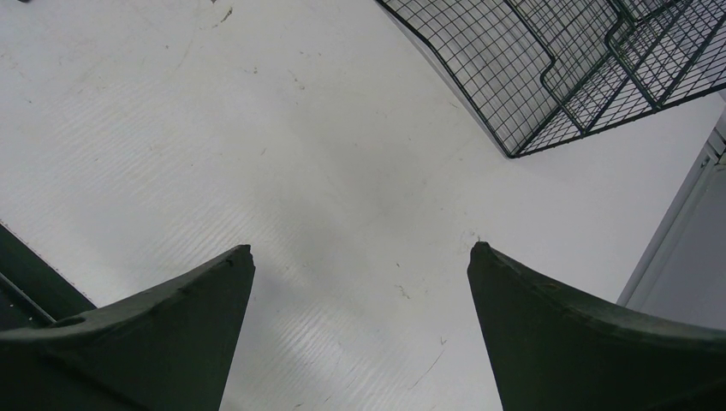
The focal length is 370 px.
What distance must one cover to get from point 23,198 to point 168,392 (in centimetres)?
26.8

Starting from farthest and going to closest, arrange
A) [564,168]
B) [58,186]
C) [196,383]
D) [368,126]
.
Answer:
[564,168] → [368,126] → [58,186] → [196,383]

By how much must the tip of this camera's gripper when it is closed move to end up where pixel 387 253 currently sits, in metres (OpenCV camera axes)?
(0.023, 0.022, 0.186)

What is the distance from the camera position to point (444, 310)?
13.55 inches

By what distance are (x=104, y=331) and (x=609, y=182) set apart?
501 millimetres

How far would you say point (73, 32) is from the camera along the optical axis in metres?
0.285

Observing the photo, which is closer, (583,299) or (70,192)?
(583,299)

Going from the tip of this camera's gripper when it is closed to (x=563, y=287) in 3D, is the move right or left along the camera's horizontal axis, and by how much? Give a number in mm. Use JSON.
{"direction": "right", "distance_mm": 53}

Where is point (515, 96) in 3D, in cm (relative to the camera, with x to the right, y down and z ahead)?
(16.9, -12.5, 40.8)

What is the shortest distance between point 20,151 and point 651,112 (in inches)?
17.79

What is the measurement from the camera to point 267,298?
11.76 inches

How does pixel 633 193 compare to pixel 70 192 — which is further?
pixel 633 193

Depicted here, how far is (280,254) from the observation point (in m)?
0.307

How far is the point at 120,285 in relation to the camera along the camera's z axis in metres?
0.269

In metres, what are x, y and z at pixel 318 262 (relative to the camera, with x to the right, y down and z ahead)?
(-0.038, 0.046, 0.316)

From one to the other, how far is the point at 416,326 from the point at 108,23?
0.362m

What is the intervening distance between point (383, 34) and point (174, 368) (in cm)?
36.0

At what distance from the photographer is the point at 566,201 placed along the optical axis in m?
0.409

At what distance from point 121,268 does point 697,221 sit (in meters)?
0.644

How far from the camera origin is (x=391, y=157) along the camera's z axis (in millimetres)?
352

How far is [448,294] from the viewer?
1.141ft

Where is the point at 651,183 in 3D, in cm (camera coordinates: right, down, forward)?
(35.7, -3.1, 45.3)

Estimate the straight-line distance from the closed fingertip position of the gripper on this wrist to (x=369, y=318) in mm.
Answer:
189

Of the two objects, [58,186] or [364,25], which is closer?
[58,186]

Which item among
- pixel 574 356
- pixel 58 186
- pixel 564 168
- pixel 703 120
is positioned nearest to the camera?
pixel 574 356

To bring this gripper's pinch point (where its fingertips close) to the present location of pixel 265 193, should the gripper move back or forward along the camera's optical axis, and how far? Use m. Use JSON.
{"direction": "forward", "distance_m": 0.162}

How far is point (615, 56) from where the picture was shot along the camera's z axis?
249mm
